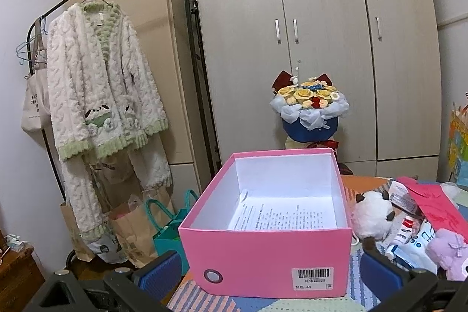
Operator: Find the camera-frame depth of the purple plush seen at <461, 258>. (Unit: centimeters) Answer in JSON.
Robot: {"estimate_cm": 29.7}
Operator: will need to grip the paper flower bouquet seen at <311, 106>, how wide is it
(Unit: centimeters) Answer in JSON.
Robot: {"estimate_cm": 26.2}
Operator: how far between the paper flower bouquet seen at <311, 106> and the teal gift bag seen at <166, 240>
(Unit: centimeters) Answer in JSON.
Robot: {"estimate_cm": 74.4}
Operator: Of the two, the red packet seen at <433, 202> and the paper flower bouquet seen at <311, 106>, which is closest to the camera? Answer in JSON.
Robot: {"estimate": "red packet"}
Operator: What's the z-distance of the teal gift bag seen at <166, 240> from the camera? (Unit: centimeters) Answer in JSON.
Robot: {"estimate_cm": 104.9}
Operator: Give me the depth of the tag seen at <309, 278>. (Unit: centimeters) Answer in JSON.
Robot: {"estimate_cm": 32.3}
